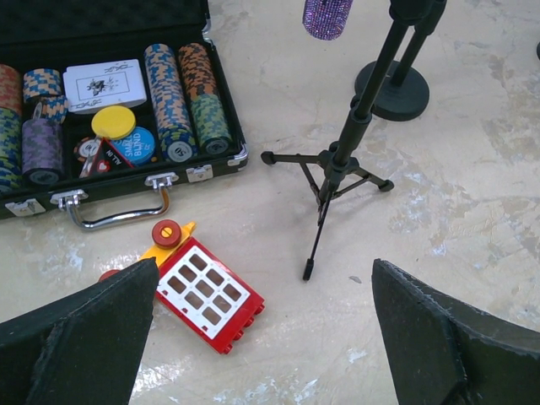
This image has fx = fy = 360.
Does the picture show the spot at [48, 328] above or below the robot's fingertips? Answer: The spot at [48, 328] appears below the robot's fingertips in the picture.
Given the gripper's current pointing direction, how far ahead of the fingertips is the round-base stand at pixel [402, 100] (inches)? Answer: Estimated 14.7 in.
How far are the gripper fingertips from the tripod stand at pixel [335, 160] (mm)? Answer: 218 mm, roughly.
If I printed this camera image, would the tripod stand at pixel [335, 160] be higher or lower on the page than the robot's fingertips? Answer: In the camera image, the tripod stand at pixel [335, 160] appears higher than the robot's fingertips.
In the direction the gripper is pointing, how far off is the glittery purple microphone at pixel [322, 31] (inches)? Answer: Roughly 9.2 in ahead of the tips.
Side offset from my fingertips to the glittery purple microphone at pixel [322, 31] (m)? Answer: Approximately 0.041 m right.
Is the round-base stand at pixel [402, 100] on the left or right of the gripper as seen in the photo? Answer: Confirmed: right.
